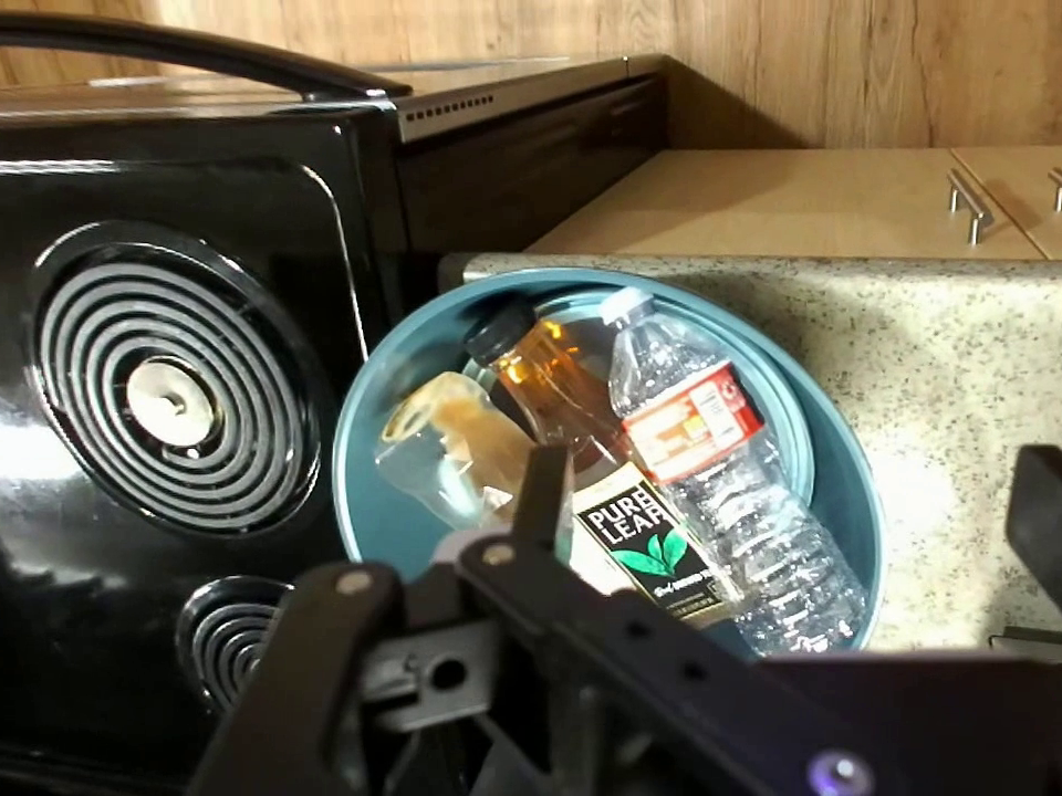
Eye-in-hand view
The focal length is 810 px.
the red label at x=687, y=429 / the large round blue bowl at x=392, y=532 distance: 7.8 in
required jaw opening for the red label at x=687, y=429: 1.6 in
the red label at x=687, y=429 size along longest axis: 2.3 in
